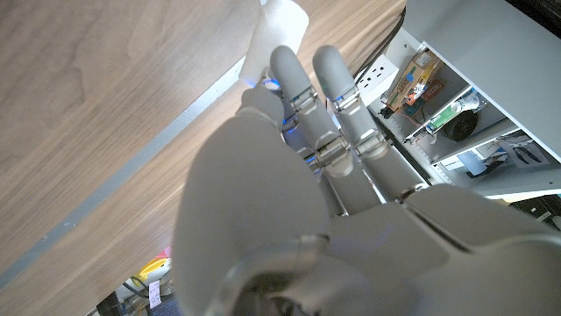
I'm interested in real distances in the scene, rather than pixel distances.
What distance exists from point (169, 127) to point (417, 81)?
5.113 feet

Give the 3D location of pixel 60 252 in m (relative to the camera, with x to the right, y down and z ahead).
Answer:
(-0.293, 0.103, 0.258)

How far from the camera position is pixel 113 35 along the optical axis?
0.415ft

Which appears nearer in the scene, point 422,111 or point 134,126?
point 134,126

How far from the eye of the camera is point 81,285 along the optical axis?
0.365m

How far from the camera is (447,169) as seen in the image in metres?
1.788

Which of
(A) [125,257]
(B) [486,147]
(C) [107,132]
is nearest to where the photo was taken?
(C) [107,132]

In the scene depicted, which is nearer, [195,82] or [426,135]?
[195,82]

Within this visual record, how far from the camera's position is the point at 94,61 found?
0.131m

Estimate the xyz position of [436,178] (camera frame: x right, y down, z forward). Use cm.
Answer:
(143.5, 9.2, 179.3)

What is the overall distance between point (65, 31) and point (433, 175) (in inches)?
89.97

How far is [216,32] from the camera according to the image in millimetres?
164

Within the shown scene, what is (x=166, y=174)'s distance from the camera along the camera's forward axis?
0.880 feet

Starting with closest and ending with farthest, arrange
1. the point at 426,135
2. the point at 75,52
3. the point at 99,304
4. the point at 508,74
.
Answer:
the point at 75,52
the point at 99,304
the point at 508,74
the point at 426,135

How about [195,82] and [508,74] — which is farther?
[508,74]

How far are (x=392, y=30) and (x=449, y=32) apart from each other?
1215mm

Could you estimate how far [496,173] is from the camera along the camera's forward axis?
1545 millimetres

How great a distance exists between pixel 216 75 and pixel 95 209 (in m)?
0.212

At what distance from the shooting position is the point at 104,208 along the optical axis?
0.246 m

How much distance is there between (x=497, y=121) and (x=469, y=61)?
0.723 metres

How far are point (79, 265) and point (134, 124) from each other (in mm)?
287

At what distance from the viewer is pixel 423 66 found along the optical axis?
1.208 meters

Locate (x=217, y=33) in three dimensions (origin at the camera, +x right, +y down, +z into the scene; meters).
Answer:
(-0.054, -0.105, 0.166)
